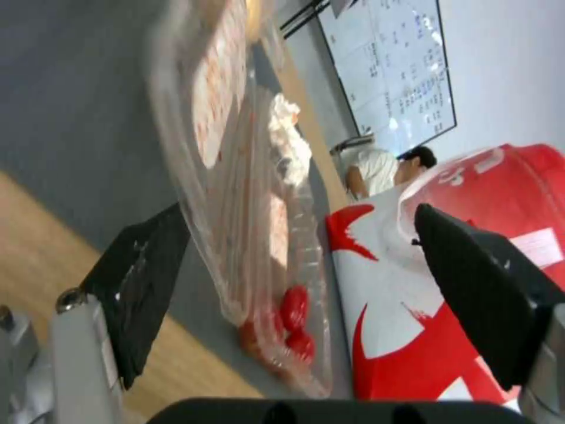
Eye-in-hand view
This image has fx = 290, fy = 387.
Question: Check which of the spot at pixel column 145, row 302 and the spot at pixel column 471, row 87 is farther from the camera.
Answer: The spot at pixel column 471, row 87

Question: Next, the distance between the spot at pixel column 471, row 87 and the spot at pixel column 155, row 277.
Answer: 11.1ft

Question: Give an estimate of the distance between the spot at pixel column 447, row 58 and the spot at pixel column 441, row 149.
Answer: 2.4ft

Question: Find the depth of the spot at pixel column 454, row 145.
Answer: 10.0ft

